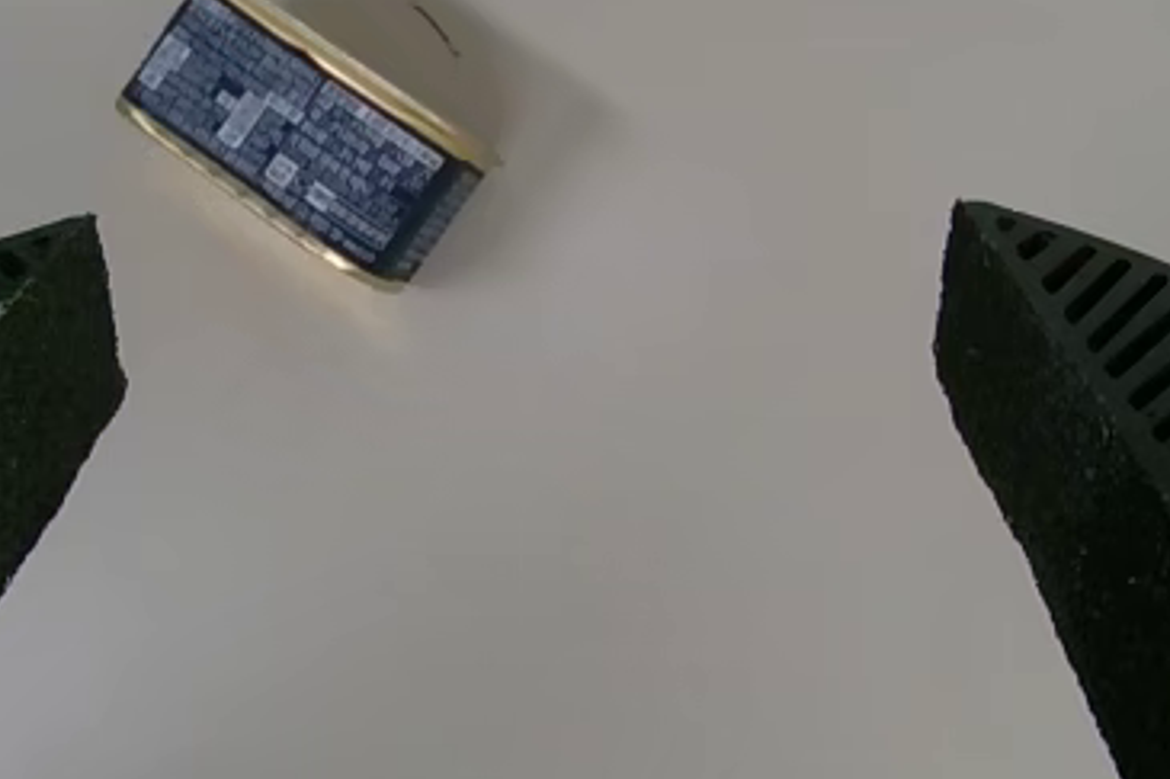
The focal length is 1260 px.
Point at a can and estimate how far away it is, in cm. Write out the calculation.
Pixel: (306, 129)
Edges: (161, 35), (443, 230)
Span in pixels = √((443 - 161)² + (230 - 35)²) = 343 px
Physical span ≈ 9.5 cm
Depth = focal length × physical span / span in pixels = 1260 × 9.5 / 343 = 34.9 cm
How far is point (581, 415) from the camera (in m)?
0.373
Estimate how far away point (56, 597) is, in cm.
38.1
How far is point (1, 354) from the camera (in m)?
0.100
